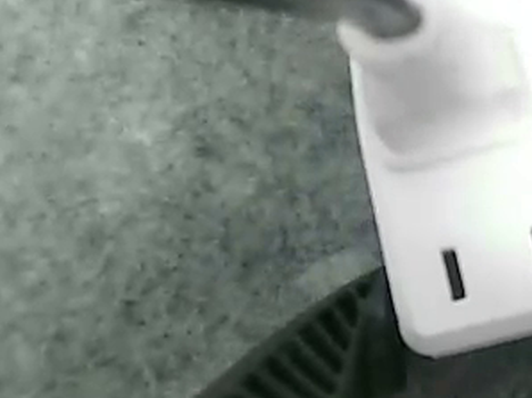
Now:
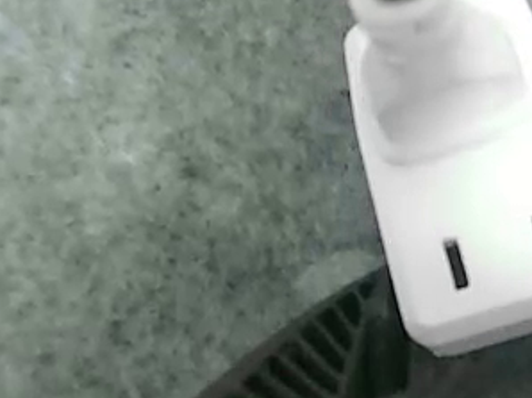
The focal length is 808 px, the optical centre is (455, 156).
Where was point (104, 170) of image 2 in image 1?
[118, 148]
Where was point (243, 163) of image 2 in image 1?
[257, 142]
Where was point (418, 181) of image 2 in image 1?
moved
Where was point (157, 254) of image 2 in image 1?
[172, 233]
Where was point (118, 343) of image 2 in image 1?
[132, 323]
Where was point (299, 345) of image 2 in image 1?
on the gripper
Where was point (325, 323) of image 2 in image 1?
on the gripper
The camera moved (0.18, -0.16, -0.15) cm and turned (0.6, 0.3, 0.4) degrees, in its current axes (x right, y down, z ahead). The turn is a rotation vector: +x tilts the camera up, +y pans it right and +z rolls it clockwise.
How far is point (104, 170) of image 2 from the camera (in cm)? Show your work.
Match in image 1: (118, 148)
Lens distortion: small
Without the rotation = (118, 148) rotated by (-0.6, -0.3, -0.4) degrees = (113, 159)
Disparity in y = 159 - 170 = -11 px
Pixels from centre = 159 - 156 = 3 px
Depth = (focal length · move down - pixels from centre · move ahead) / disparity = (808 · (-0.16) - 3 · (-0.15)) / (-11) = (-129.28 - (-0.45)) / (-11) = -128.83 / (-11) = 11.7 cm
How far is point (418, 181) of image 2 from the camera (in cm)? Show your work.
Match in image 1: it moved, so can't triangulate
Depth by eye ≈ 10.5 cm
